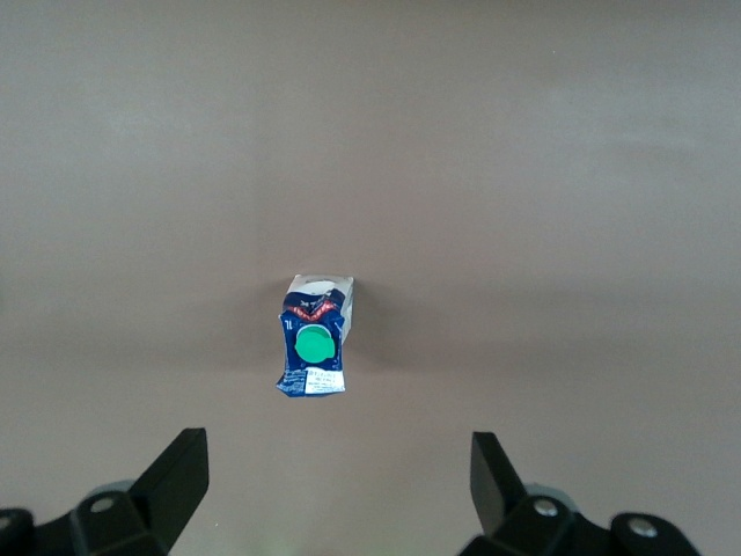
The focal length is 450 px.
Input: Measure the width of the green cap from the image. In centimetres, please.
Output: Approximately 3.4 centimeters.
